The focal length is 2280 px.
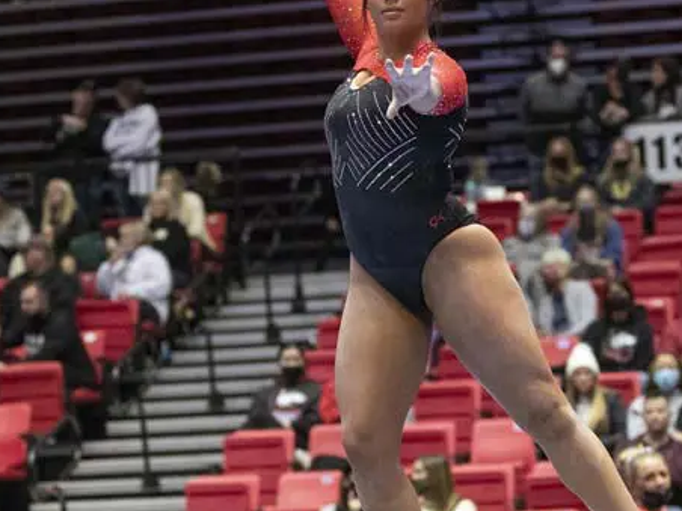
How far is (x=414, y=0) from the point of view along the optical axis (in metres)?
5.02

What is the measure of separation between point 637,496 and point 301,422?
2.82m

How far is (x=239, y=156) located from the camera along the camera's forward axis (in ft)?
52.2

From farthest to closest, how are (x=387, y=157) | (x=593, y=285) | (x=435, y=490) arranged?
(x=593, y=285), (x=435, y=490), (x=387, y=157)

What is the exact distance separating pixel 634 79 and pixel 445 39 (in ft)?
6.11

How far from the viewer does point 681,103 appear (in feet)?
51.8

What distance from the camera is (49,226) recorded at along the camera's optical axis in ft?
52.5

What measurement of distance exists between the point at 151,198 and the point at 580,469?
10.8 m

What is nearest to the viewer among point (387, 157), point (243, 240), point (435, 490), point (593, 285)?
point (387, 157)

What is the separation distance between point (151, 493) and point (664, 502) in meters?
3.90

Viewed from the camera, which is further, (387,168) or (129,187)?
(129,187)

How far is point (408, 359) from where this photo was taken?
5098 mm

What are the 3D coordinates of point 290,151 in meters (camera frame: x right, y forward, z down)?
(-0.44, 19.76, -0.90)

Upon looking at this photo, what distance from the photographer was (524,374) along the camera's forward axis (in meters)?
5.01

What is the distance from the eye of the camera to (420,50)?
493cm

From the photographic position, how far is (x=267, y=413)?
13559mm

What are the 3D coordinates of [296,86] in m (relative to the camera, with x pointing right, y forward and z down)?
(-0.39, 20.23, -1.50)

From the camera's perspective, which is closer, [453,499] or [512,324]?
[512,324]

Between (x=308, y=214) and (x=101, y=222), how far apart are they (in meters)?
3.09

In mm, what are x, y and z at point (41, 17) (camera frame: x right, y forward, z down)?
(-2770, 21169, -2206)

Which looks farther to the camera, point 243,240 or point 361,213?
point 243,240

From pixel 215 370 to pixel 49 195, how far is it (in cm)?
196

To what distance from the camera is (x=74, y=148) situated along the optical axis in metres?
17.4
